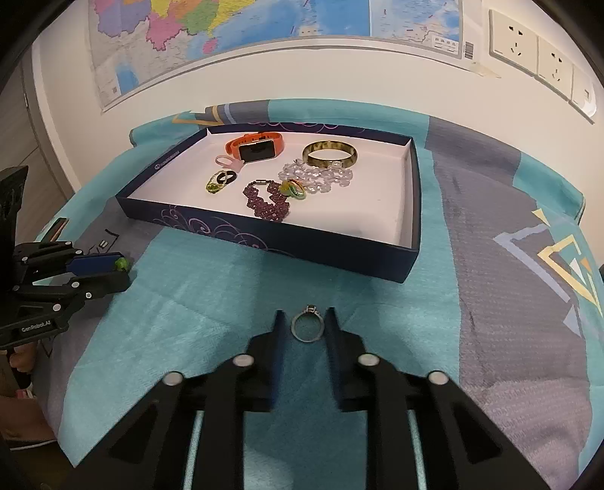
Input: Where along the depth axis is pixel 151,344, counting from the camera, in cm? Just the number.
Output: 12.1
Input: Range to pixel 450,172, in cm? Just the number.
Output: 21.9
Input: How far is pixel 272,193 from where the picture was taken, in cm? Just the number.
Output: 20.4
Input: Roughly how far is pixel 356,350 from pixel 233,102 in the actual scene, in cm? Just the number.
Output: 44.1
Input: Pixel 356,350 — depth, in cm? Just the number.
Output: 8.7
